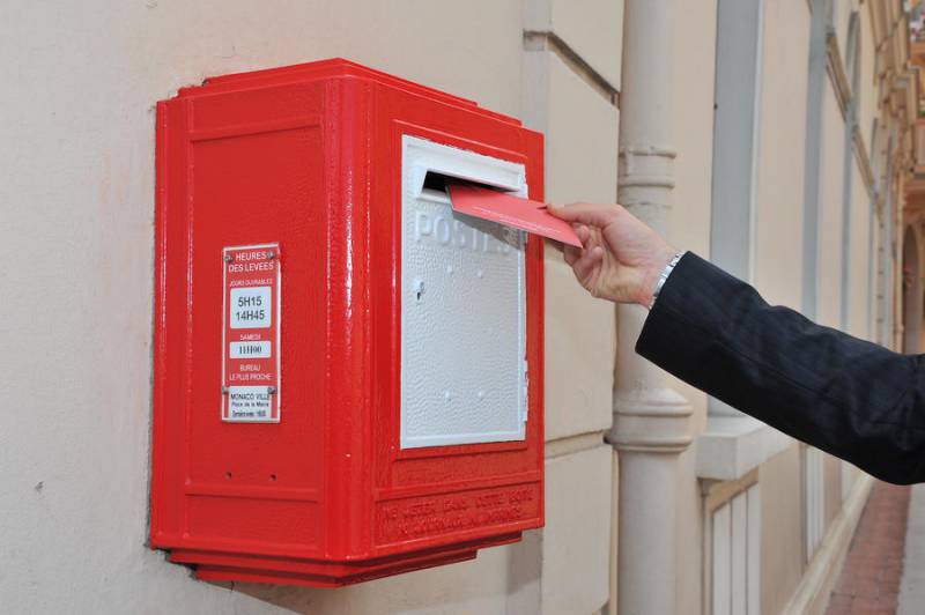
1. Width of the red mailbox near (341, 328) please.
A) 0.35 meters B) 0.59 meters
A
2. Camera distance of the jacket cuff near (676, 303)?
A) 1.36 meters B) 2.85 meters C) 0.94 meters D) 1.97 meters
D
